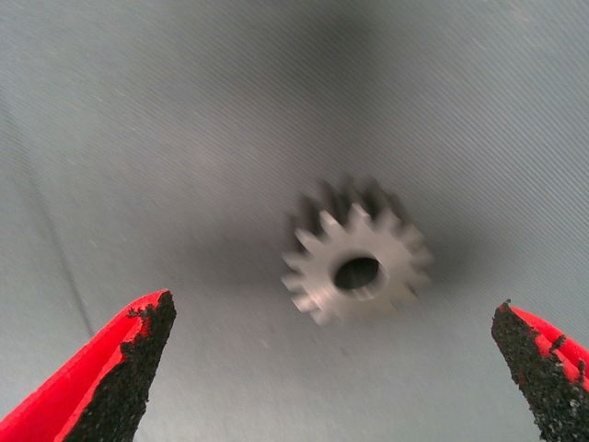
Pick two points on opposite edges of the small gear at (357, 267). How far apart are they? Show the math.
True span ≈ 4.3 cm
Edges: (347, 180), (363, 318)
Apparent span = √((363 - 347)² + (318 - 180)²) = 139 px
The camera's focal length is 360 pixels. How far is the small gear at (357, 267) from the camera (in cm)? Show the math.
Distance from the camera = focal length · true span / apparent span = 360 · 4.3 / 139 = 11.1 cm
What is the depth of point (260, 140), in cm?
10.7
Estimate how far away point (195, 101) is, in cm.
10.1
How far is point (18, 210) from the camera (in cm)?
11.6
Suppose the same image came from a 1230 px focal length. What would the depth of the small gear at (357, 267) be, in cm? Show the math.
Distance from the camera = focal length · true span / apparent span = 1230 · 4.3 / 139 = 38.1 cm
